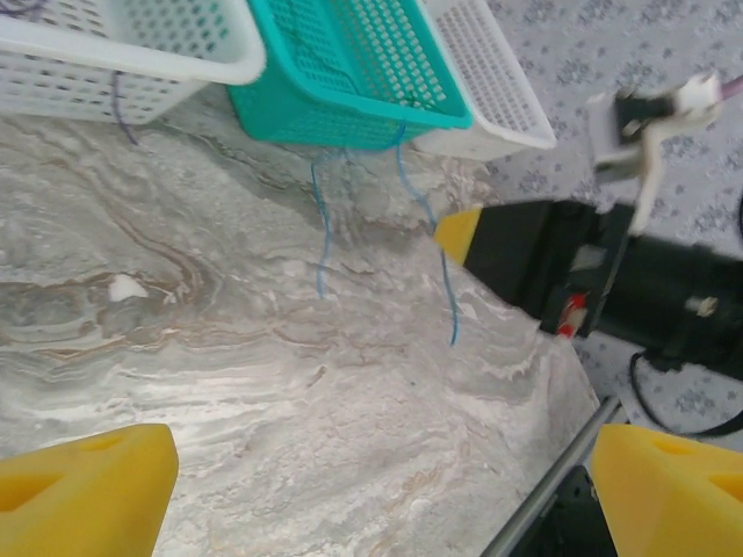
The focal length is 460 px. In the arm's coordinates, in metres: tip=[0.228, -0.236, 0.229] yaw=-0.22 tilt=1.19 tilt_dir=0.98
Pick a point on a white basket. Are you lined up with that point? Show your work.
White basket: pixel (177, 64)
Spot straight below the gripper: (103, 529)
Error right in the image ≈ -0.058 m (measured in the arm's xy plane; from this camera angle, the point appears right of the landing spot)
Error up in the image ≈ 0.208 m
Image right, in the arm's axes = (cos(yaw), sin(yaw)) = (cos(-0.22), sin(-0.22)) = (0.976, -0.218)
Image up, in the arm's axes = (-sin(yaw), cos(yaw)) = (0.218, 0.976)
Move = error right · image right + error up · image up = -0.058 · (0.976, -0.218) + 0.208 · (0.218, 0.976) = (-0.011, 0.216) m
Goal = tip + move = (0.228, -0.236) + (-0.011, 0.216) = (0.217, -0.020) m
Distance to move = √((-0.011)² + 0.216²) = 0.216 m
Lined up (within 0.02 m)? 0.216 ≥ 0.02, so no
